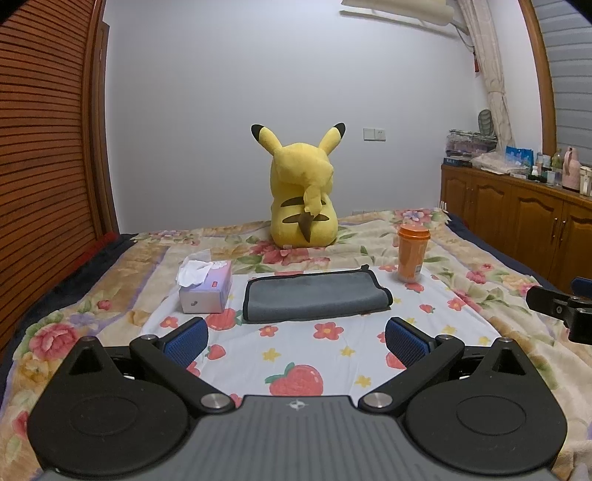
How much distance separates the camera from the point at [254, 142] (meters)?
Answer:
1.713 meters
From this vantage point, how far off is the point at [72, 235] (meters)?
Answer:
0.668 meters
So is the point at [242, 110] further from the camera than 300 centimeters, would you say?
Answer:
no
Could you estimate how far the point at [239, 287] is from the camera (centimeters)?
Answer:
64.3 centimeters
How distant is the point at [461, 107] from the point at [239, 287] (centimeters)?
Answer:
221.6 centimeters
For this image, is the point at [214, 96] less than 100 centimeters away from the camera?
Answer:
no
